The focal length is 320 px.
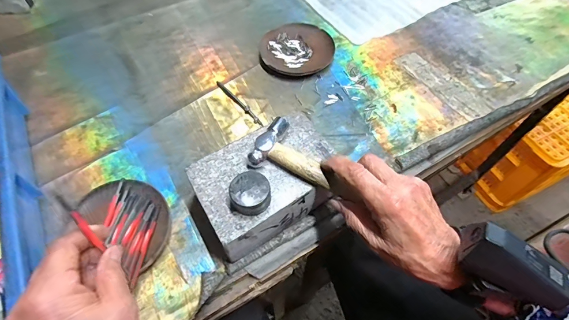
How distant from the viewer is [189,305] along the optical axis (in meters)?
0.315

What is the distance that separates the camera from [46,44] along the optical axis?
0.521 meters

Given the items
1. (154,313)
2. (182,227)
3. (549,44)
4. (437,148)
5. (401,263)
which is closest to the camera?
(401,263)

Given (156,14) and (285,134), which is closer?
(285,134)

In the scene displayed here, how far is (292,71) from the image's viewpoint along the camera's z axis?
489mm

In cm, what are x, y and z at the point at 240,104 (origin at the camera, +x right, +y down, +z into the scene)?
(-6.2, -7.8, 45.2)

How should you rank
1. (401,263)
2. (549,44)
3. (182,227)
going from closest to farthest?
1. (401,263)
2. (182,227)
3. (549,44)

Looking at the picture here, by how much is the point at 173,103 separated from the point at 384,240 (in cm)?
34.5

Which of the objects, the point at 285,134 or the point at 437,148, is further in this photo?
the point at 437,148

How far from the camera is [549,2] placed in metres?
0.586

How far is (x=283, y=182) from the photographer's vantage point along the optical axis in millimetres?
324

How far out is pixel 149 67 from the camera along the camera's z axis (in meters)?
0.507

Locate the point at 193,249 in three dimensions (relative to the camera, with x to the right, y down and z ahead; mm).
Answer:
(-99, 97, 349)

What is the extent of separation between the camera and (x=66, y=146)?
1.391 ft

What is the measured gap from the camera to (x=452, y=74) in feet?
1.609

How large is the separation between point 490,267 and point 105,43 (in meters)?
0.602

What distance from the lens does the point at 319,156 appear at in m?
0.338

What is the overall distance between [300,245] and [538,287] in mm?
206

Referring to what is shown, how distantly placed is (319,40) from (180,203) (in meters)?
0.329

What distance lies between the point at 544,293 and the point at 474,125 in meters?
0.254

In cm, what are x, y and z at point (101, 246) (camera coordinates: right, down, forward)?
(-14.1, 6.7, 24.7)

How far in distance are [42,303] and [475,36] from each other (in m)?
0.653

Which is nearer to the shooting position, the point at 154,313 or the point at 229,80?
the point at 154,313
